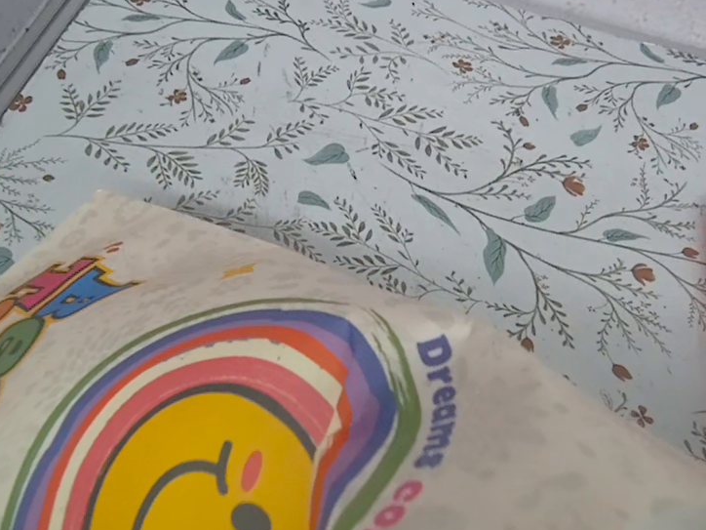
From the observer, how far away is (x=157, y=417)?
0.132 m

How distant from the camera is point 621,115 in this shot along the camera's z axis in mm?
518

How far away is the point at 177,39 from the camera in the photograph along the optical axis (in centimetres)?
50.0

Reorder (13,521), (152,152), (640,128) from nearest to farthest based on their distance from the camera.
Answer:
1. (13,521)
2. (152,152)
3. (640,128)

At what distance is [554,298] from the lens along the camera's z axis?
0.419m

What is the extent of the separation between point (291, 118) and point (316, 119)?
0.018 meters

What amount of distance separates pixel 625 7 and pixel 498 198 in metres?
0.255

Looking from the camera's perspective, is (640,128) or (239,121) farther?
(640,128)

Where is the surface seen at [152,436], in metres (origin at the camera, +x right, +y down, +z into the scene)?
(-0.041, 0.033, 0.130)

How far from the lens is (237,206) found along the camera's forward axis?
42.4 cm

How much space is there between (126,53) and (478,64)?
26.9cm

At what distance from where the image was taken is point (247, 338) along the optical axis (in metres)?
0.137

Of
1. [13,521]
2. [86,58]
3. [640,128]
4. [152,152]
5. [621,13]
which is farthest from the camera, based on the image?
[621,13]

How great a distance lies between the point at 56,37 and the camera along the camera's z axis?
494 millimetres

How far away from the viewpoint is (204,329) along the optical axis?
0.145 meters

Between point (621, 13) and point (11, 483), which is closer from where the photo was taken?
point (11, 483)

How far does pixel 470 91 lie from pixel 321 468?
439 mm

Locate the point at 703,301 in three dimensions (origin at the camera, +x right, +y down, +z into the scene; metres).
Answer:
(0.225, 0.023, 0.433)

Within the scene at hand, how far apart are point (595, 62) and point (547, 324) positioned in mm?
244

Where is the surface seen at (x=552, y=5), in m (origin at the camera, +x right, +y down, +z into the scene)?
(0.177, -0.217, 0.607)

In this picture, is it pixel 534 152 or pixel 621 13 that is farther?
pixel 621 13

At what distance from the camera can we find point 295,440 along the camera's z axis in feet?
0.387

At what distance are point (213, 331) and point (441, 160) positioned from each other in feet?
1.143
